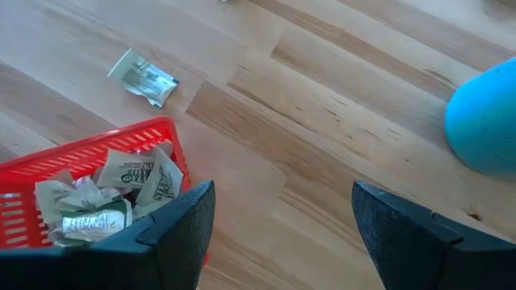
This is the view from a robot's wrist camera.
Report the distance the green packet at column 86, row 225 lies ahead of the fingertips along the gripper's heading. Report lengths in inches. 2.7 in forward.
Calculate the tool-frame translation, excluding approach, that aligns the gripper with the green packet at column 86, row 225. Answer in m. It's 0.145 m to the left and 0.071 m down.
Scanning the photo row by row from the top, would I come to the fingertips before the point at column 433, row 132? No.
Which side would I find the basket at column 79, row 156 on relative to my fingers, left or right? From what I can see, left.
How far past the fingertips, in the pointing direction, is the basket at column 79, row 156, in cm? 9.9 cm.
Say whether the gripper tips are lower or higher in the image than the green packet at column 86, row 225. The gripper tips are higher in the image.
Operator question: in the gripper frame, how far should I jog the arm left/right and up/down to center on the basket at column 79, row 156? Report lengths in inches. In the gripper frame, pointing the fingers straight at the basket at column 79, row 156 calls for a shift of 6.3 in to the left and 1.1 in down.
